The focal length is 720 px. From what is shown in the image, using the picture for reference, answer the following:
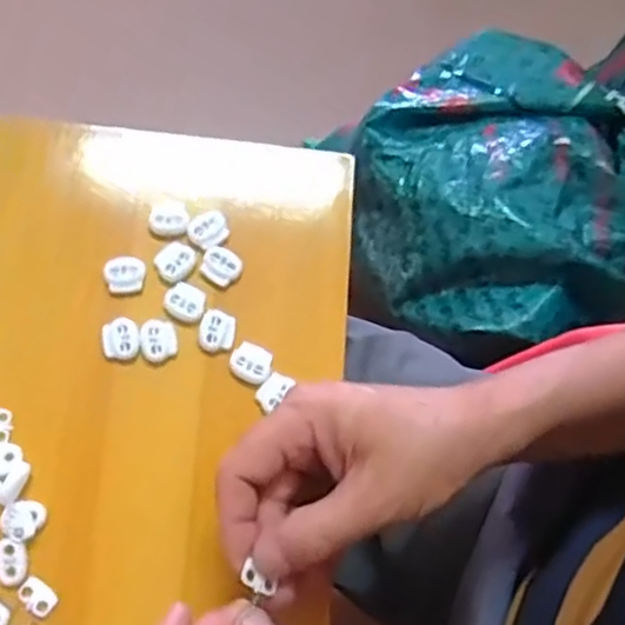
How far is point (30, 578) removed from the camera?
1.094 feet

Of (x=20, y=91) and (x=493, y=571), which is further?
(x=20, y=91)

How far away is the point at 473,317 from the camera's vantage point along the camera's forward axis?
698 mm

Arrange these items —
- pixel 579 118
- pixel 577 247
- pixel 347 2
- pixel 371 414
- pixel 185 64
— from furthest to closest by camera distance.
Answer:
pixel 185 64, pixel 347 2, pixel 579 118, pixel 577 247, pixel 371 414

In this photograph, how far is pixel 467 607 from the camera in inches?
16.61

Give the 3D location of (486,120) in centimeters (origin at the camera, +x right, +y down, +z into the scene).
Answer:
(17.1, -18.9, 74.9)

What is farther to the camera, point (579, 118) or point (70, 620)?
point (579, 118)

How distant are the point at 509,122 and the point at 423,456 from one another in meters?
0.523

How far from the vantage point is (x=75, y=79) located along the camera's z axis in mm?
1573

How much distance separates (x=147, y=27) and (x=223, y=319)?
1.312 m

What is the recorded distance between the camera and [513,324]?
0.694 metres

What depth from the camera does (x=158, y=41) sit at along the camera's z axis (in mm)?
1554

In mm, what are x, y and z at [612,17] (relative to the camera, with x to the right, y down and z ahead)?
(576, -567, 1494)

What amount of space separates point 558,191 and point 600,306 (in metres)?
0.125

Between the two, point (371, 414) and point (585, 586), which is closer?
point (371, 414)

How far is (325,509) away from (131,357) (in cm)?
13.9

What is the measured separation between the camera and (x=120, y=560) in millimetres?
348

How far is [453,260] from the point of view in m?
0.700

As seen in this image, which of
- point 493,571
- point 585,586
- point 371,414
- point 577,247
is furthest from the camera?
point 577,247

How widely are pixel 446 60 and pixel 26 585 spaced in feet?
2.149

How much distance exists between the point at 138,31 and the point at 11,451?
53.35 inches

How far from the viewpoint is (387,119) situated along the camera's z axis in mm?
752

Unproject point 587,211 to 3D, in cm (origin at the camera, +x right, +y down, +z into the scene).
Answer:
(25.9, -9.4, 71.7)
